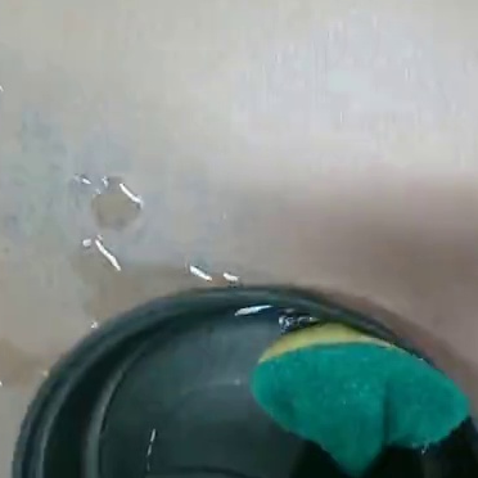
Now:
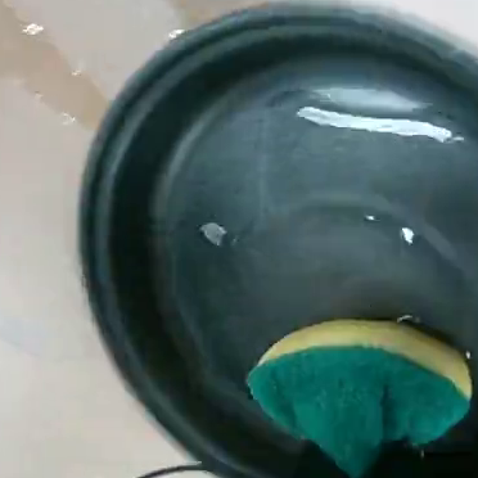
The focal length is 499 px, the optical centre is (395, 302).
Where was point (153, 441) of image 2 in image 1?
out of view
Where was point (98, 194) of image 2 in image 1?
[31, 460]
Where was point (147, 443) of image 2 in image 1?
out of view
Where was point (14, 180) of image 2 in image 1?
out of view
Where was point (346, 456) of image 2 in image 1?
moved
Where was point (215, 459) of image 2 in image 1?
out of view
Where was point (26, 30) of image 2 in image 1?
out of view
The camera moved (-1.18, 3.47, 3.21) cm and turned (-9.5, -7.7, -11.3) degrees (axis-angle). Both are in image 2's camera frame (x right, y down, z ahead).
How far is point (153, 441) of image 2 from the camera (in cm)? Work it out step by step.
Match in image 1: out of view, so can't triangulate
Depth ≈ 22.5 cm
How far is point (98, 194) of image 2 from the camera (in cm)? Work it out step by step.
Match in image 1: (31, 460)
Lens distortion: too large to triangulate
Depth ≈ 15.2 cm
